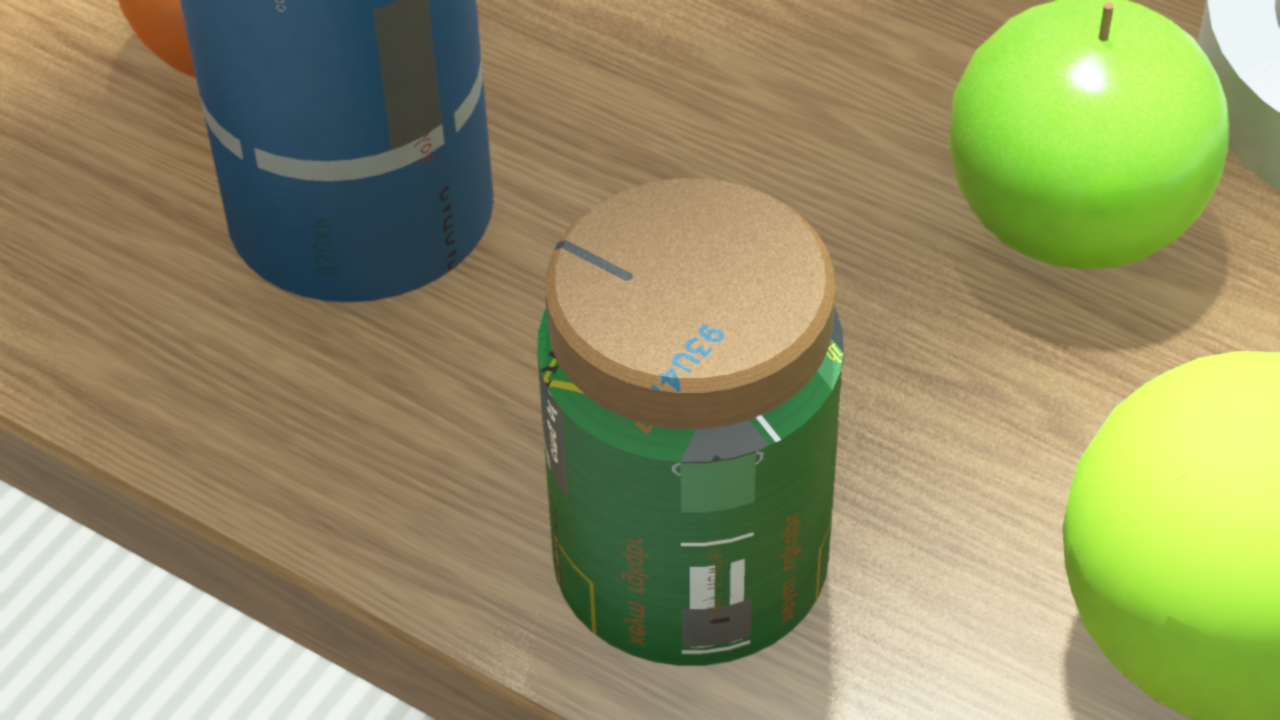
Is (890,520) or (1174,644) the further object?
(890,520)

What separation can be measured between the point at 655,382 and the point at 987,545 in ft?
0.41

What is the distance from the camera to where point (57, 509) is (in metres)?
0.60

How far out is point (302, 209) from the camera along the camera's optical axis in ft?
1.90

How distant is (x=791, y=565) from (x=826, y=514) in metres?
0.01

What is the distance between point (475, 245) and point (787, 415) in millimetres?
155

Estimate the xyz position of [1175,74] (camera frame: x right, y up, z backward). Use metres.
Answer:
(0.126, 0.067, -0.574)

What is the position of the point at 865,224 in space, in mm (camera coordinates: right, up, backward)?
(58, 35, -624)

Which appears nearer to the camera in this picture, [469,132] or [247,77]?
[247,77]

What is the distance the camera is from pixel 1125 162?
568mm

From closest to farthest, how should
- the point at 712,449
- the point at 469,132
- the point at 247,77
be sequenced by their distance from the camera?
the point at 712,449 < the point at 247,77 < the point at 469,132

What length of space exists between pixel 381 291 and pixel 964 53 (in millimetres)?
178

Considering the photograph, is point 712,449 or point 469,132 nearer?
point 712,449

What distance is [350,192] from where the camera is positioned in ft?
1.88

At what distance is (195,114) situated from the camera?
2.147ft

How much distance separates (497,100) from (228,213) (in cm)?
8.9

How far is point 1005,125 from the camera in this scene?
576mm

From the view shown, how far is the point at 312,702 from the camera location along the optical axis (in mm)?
1543

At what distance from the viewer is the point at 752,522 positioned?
495 mm

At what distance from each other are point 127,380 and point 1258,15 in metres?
0.30

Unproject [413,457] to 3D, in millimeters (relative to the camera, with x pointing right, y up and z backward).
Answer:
(-53, -23, -577)

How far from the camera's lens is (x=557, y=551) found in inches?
21.01

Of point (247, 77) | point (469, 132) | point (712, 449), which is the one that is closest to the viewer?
point (712, 449)
